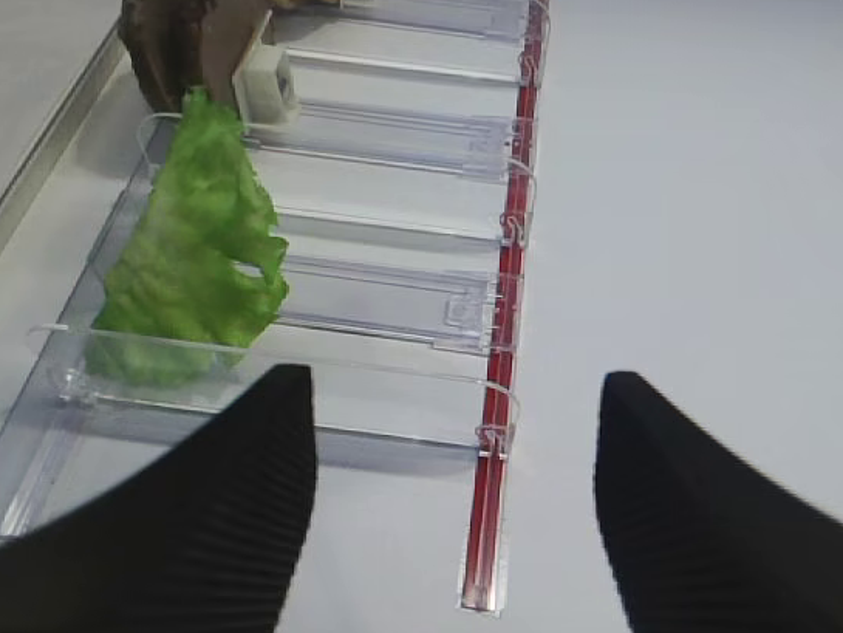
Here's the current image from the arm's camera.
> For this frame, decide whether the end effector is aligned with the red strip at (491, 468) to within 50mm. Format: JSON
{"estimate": false}
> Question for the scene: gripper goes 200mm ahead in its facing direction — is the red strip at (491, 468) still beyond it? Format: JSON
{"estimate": false}
